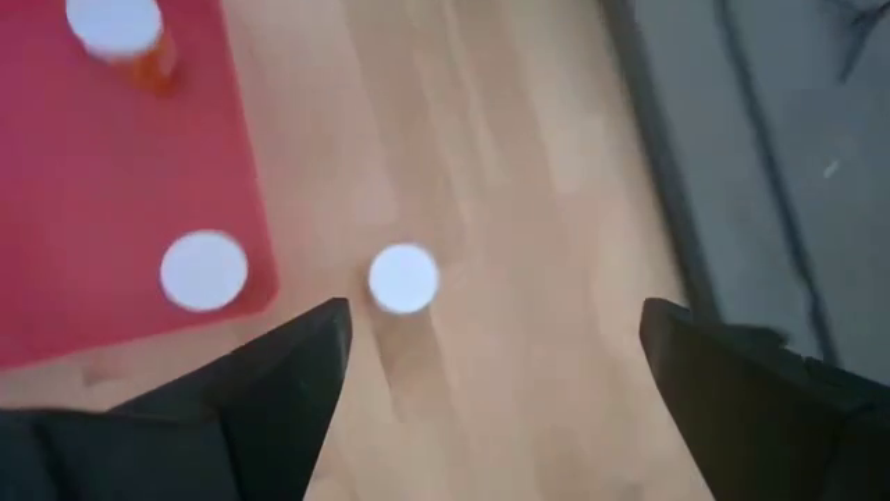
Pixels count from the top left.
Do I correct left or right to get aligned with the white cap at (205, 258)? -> Left.
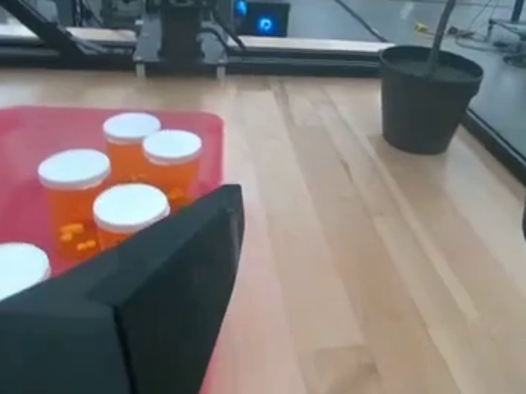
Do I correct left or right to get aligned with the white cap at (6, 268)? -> Left.
